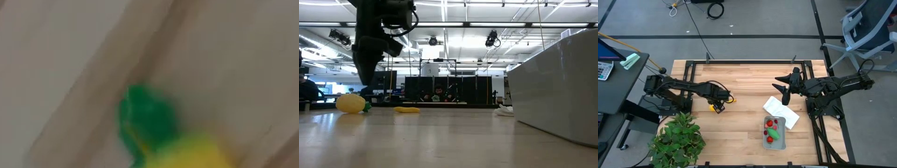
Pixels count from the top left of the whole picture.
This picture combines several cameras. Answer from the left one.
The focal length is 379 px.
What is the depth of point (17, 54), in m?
0.171
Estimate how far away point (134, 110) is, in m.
0.150
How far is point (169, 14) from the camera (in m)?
0.162
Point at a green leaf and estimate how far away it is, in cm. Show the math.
Pixel: (148, 120)
Edges: (131, 86), (158, 149)
Apparent size = sqrt((158 - 131)^2 + (149 - 86)^2) = 69 px
Real size: about 2.8 cm
Distance = focal length * real size / apparent size = 379 * 2.8 / 69 = 15.4 cm
